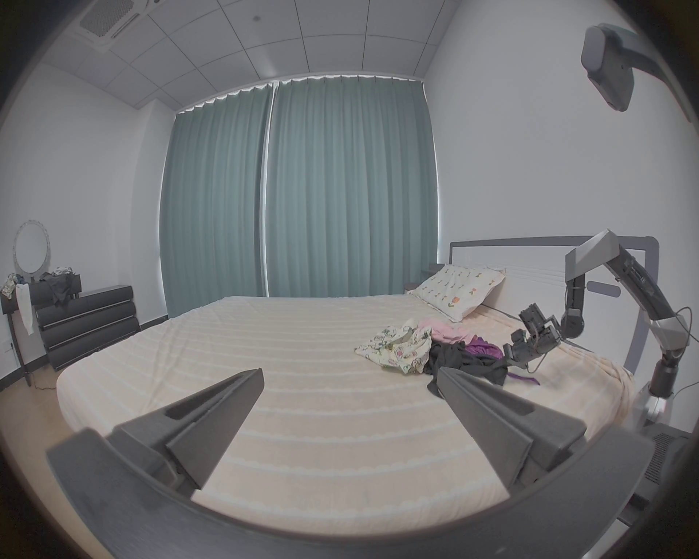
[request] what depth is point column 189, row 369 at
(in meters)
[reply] approximately 0.484 m
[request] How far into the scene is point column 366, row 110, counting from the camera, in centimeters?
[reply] approximately 163.0 cm
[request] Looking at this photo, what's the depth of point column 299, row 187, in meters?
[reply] approximately 1.757 m
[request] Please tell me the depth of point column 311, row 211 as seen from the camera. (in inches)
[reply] approximately 70.7 in
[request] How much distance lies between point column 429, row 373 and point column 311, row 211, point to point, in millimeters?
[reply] approximately 1710 mm
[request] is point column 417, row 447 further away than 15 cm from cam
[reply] yes
